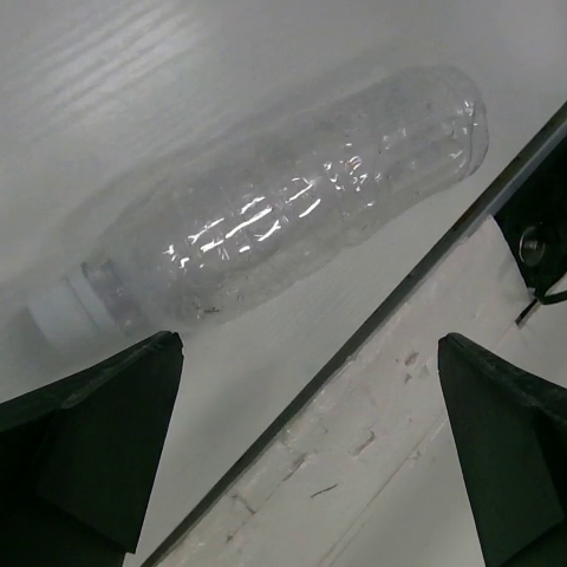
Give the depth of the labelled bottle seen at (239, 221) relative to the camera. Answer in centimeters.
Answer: ~22.5cm
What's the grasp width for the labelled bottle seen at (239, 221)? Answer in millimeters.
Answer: ~75mm
